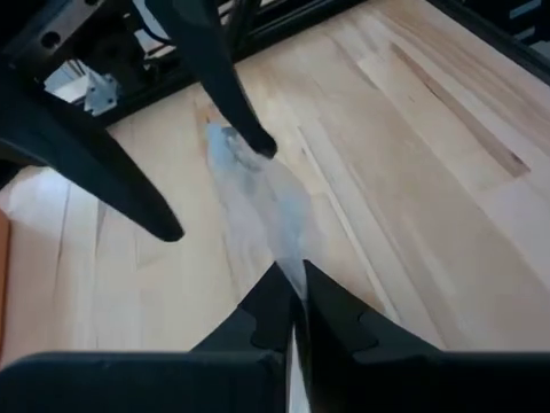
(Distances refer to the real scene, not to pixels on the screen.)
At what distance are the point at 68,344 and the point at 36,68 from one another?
0.268 m

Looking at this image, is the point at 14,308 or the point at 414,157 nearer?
the point at 414,157

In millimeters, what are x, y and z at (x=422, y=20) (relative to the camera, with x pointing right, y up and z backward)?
(162, 206, -417)

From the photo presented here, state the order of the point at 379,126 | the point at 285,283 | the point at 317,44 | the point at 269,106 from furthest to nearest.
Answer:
the point at 317,44
the point at 269,106
the point at 379,126
the point at 285,283

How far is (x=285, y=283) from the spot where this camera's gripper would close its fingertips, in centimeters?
2.4

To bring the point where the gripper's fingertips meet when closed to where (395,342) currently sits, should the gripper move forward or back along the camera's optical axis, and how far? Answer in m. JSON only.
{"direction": "back", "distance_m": 0.049}

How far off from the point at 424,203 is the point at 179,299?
0.209 metres

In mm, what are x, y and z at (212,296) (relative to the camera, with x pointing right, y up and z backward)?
(-50, -72, -295)

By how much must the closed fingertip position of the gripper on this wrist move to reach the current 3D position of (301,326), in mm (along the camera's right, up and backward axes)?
(1, -8, 22)

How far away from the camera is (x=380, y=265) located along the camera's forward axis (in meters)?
0.269

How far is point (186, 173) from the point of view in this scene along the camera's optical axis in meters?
0.391

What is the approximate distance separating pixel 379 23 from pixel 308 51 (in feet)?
0.283

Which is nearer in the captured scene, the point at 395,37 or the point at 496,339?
the point at 496,339

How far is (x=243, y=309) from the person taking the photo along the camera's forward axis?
7.2 cm

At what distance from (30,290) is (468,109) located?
17.62 inches

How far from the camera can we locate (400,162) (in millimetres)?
315

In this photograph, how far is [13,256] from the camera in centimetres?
40.1

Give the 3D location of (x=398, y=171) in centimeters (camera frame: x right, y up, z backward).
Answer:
(10.1, 2.9, -31.0)

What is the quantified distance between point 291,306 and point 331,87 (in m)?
0.357

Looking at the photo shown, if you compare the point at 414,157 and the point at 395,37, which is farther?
the point at 395,37

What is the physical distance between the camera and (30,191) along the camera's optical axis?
0.467m

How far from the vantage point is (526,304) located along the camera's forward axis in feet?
0.744

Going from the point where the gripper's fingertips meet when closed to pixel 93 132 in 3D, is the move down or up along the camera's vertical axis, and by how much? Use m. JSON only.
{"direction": "up", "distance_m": 0.045}

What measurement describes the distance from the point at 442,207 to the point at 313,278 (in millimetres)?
222

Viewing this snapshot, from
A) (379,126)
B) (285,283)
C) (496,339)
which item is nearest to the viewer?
(285,283)

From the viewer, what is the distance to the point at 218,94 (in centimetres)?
10.3

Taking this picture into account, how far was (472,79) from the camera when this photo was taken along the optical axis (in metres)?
0.343
